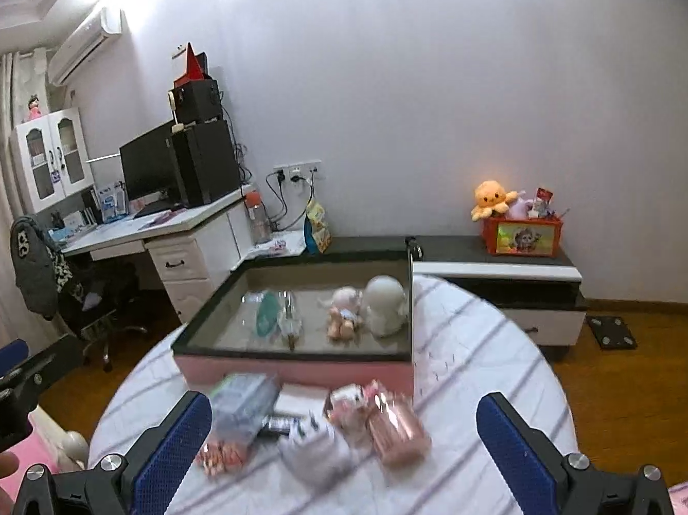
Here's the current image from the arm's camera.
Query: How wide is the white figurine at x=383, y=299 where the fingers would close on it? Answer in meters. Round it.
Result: 0.05 m
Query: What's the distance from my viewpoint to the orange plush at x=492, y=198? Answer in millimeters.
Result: 1085 mm
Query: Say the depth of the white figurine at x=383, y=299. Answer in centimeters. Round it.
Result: 36 cm
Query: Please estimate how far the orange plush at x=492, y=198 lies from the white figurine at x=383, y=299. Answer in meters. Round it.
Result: 0.99 m
